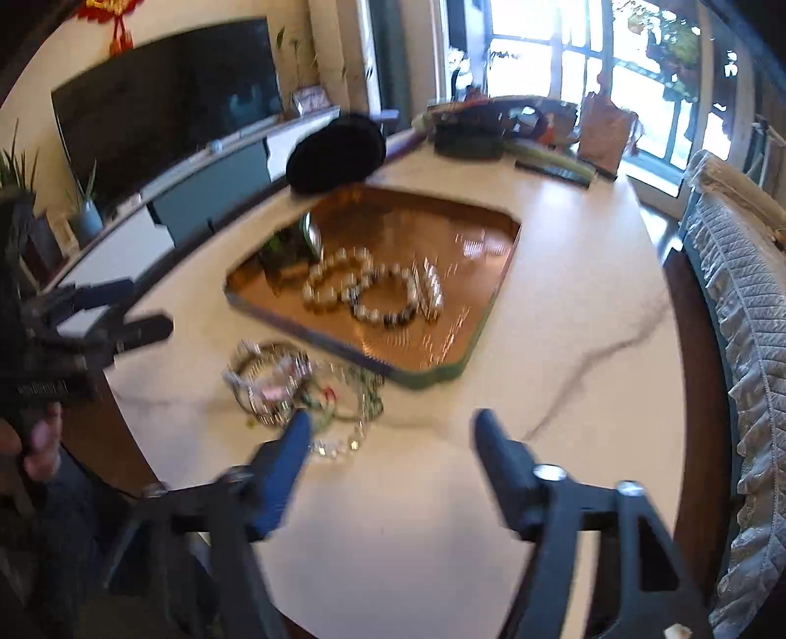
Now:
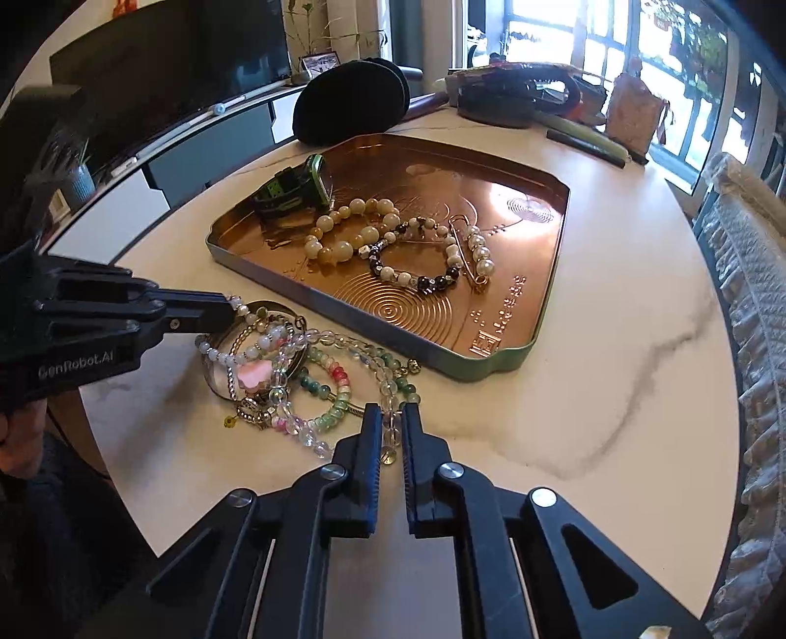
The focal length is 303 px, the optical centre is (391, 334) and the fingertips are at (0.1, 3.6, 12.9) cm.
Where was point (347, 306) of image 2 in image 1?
[333, 340]
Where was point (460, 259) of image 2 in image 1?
[416, 299]
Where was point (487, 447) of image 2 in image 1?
[431, 434]
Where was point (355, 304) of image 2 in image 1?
[340, 338]
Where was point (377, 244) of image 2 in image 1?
[355, 289]
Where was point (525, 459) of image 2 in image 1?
[460, 443]
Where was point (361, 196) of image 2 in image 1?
[344, 245]
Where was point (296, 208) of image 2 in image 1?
[293, 261]
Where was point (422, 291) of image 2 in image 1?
[388, 326]
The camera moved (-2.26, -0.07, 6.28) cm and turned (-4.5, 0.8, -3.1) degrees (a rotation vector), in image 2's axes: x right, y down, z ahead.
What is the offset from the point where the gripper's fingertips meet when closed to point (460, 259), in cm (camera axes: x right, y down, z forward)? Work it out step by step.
Same point in image 1: (416, 299)
Lens distortion: small
With the camera's turn undone = (416, 299) rotated by (4.5, -0.8, 3.1) degrees = (415, 276)
Shift in x = 415 - 460 = -45 px
Pixels from centre = 415 - 391 = 24 px
Depth = (focal length * move right - pixels from centre * move ahead) / shift = (303 * (-2.26) - 24 * 6.28) / (-45) = (-684.78 - 150.72) / (-45) = -835.5 / (-45) = 18.6 cm
Right of the camera ~ 4.4 cm
Down from the camera ~ -4.8 cm
From the fingertips = (right, down, depth) - fingertips = (4.4, -4.8, 18.6) - (0.1, 3.6, 12.9) = (4.3, -8.4, 5.7) cm
Would the fingertips close on that exact spot? no
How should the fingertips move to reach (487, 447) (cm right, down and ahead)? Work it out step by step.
Same point in image 1: (431, 434)
Lens distortion: small
With the camera's turn undone = (431, 434) rotated by (4.5, -0.8, 3.1) degrees = (421, 410)
Shift in x = 421 - 487 = -66 px
Pixels from centre = 421 - 391 = 30 px
Depth = (focal length * move right - pixels from centre * move ahead) / shift = (303 * (-2.26) - 30 * 6.28) / (-66) = (-684.78 - 188.4) / (-66) = -873.18 / (-66) = 13.2 cm
Right of the camera ~ 4.6 cm
Down from the camera ~ 5.4 cm
From the fingertips = (right, down, depth) - fingertips = (4.6, 5.4, 13.2) - (0.1, 3.6, 12.9) = (4.5, 1.8, 0.3) cm
Would the fingertips close on that exact spot? maybe
